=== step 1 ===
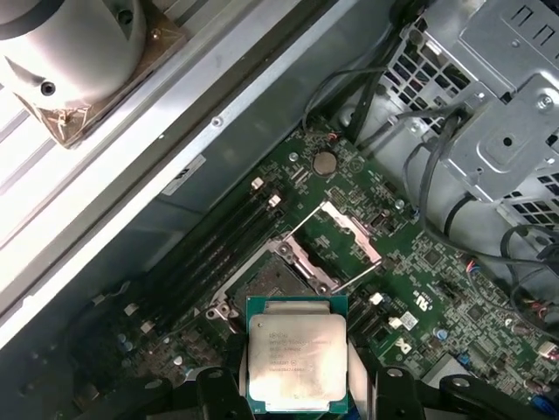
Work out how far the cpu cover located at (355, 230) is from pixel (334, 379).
16.3cm
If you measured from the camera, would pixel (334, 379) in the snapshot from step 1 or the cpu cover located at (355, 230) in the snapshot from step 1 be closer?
pixel (334, 379) in the snapshot from step 1
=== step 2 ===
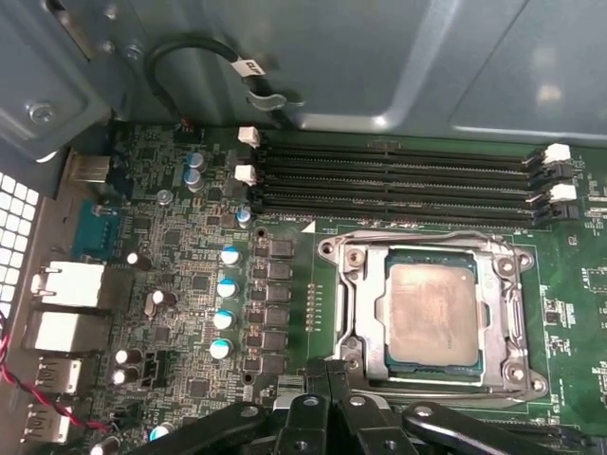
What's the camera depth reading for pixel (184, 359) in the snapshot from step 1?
29.3cm
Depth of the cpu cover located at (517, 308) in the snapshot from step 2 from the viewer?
16.7cm
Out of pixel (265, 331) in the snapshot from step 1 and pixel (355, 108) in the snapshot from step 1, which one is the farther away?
pixel (355, 108) in the snapshot from step 1
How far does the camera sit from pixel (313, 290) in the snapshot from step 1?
29.2cm
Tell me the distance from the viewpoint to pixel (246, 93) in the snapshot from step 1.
15.7cm
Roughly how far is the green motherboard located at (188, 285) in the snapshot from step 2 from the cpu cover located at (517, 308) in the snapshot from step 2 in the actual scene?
14.9cm
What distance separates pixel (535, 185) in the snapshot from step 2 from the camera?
18.2cm
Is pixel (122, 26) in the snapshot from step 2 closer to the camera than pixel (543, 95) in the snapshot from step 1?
yes
